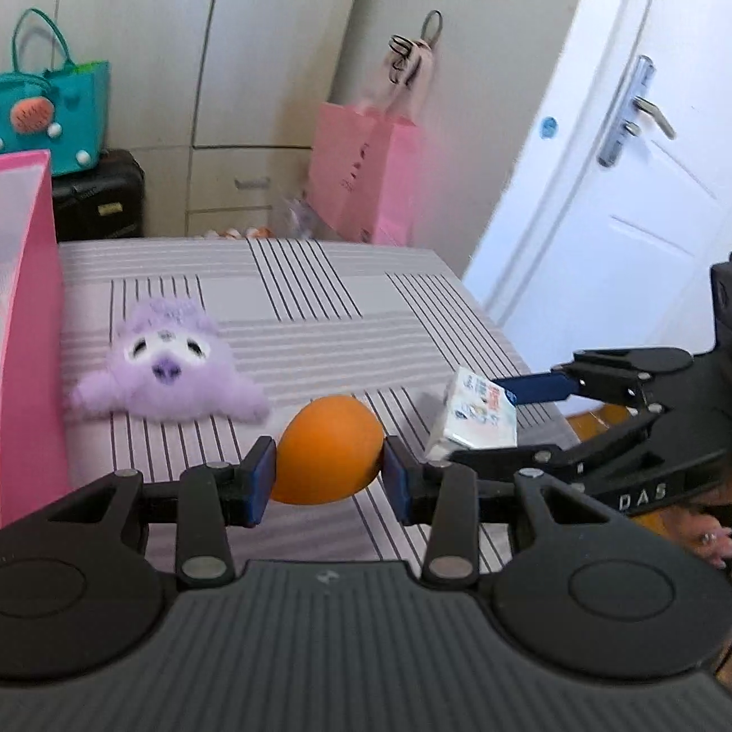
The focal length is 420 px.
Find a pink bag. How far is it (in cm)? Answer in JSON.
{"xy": [367, 148], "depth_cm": 74.5}
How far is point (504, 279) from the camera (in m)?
0.685
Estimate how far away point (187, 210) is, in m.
1.043
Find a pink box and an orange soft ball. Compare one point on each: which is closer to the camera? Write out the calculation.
Pink box: at (10, 186), depth ≈ 21.1 cm
Orange soft ball: at (330, 448), depth ≈ 14.3 cm
Depths: 14.3 < 21.1
Closer to the camera: orange soft ball
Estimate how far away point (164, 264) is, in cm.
33.3
